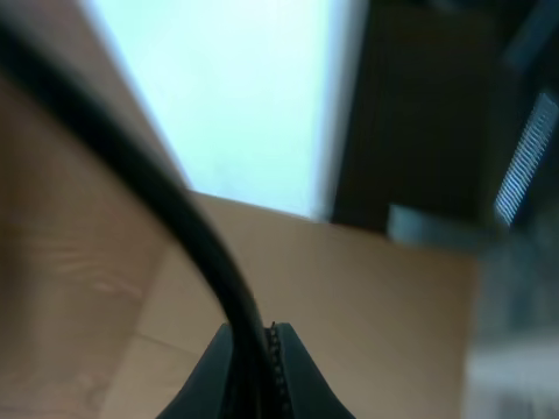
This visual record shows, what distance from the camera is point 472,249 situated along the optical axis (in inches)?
38.29

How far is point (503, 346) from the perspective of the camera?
1980 millimetres

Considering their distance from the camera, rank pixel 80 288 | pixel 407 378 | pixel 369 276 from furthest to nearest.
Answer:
pixel 369 276 > pixel 407 378 > pixel 80 288

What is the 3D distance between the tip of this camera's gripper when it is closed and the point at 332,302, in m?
0.874

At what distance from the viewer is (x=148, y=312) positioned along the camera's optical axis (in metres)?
0.947

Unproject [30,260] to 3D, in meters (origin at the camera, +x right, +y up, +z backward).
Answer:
(-0.370, -0.075, -0.536)

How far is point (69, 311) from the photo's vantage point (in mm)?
656

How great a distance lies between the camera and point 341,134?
0.692 metres

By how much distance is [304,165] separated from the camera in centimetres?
79.8

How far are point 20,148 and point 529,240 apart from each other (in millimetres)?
2612

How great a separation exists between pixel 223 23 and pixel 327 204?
21.31 inches

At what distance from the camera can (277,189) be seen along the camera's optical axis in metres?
0.930

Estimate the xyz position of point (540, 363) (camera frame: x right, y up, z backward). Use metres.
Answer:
(1.258, -0.746, -1.888)

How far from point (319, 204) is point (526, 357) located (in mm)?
1603

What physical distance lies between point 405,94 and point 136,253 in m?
0.794

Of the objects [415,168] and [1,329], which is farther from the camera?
[415,168]

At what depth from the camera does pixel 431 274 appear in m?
0.950

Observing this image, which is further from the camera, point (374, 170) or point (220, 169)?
point (374, 170)

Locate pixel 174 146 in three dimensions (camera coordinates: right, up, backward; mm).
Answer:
(-249, 149, -874)

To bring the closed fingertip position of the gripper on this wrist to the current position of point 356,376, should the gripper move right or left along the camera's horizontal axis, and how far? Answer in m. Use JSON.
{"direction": "right", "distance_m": 0.181}

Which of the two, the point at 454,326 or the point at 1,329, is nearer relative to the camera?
the point at 1,329

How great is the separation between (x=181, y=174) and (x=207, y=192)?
12.2 centimetres

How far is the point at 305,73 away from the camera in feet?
1.832

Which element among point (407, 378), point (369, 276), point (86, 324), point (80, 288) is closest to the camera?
point (80, 288)

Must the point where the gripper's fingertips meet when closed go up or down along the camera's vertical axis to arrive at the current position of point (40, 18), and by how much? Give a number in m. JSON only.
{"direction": "up", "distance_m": 0.273}

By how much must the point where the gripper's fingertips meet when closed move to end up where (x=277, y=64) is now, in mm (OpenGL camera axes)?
(3, 246, -459)

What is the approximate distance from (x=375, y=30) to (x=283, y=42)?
0.655 m
